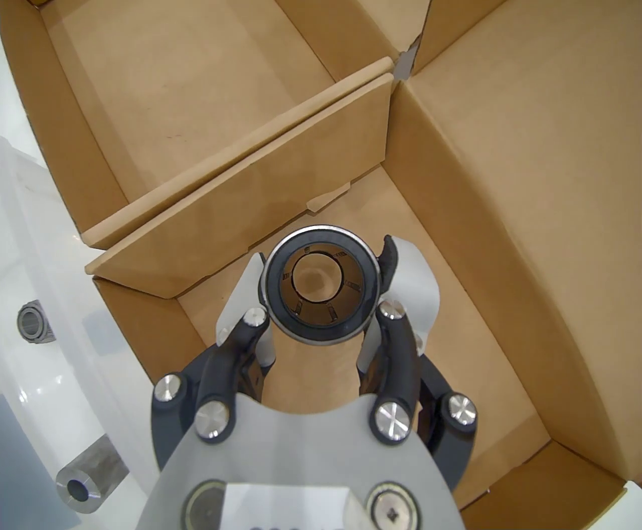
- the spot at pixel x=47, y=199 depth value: 0.199 m
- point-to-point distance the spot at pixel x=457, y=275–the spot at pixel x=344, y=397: 0.131 m
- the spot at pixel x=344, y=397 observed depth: 0.188 m
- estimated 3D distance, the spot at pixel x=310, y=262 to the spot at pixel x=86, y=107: 0.242 m
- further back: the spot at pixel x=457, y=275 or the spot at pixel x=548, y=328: the spot at pixel x=457, y=275
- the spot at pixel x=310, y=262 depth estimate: 0.187 m
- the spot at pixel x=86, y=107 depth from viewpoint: 0.199 m
